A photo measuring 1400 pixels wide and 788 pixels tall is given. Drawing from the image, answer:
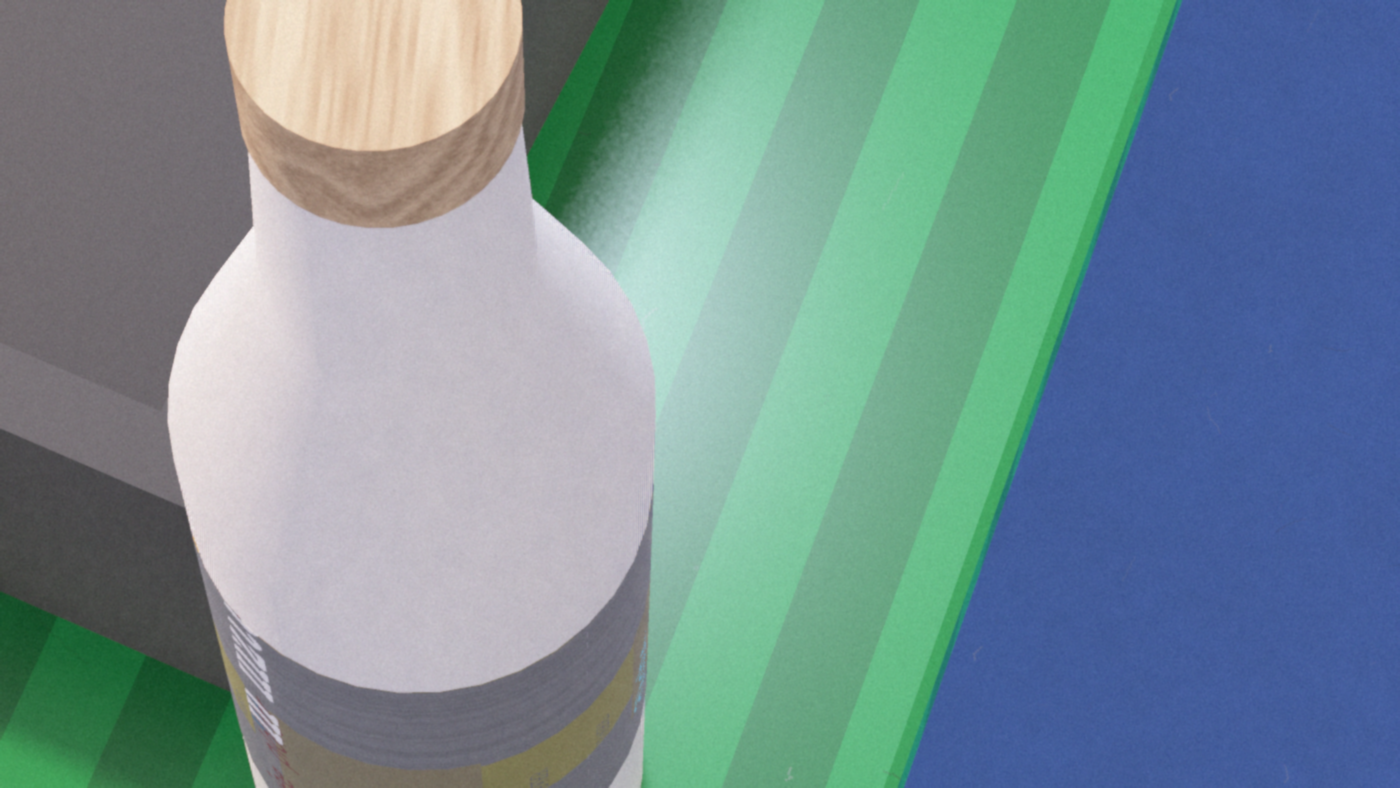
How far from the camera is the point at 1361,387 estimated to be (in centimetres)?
153.2

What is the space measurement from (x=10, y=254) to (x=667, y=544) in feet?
0.39

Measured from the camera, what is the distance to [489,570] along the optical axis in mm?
453

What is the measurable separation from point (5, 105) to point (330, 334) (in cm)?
23.5

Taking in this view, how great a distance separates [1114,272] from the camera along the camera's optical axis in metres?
1.55

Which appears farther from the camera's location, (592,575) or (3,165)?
(3,165)

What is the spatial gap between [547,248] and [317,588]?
51 millimetres

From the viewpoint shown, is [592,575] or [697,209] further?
[697,209]

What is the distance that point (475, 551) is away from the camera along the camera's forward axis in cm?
45.0

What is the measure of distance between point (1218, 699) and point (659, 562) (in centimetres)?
89.5

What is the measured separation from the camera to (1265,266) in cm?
155.4

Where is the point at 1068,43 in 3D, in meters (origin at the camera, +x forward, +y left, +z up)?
(0.651, -0.063, 0.060)

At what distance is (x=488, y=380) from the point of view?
432mm

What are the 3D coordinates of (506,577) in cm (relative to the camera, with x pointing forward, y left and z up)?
(45.5, 2.3, -2.2)

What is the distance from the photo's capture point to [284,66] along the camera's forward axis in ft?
1.25

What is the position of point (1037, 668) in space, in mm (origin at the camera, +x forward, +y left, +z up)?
(1479, -131, -106)

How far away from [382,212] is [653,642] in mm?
223

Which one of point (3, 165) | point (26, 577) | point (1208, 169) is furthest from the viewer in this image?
point (1208, 169)

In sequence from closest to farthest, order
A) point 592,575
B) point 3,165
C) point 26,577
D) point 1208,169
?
point 592,575, point 26,577, point 3,165, point 1208,169

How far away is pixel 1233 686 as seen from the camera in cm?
147.8

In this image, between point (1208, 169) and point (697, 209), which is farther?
point (1208, 169)

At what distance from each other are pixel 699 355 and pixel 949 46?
0.07 metres

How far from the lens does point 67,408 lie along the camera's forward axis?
53.7 centimetres
